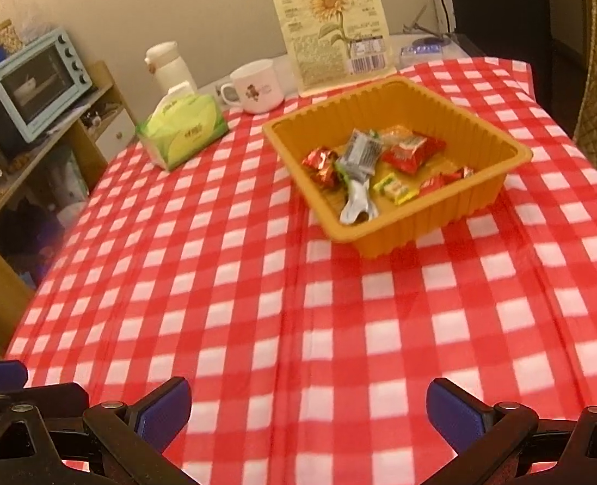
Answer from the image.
The estimated depth of the white mug @ (253, 88) from the camera is 69.6 cm.
The difference in camera distance, the toaster oven @ (38, 83) minus the green tissue box @ (183, 129), is 50.6 cm.
The red-and-white checked tablecloth @ (365, 317) appears at a camera distance of 34.4 cm.
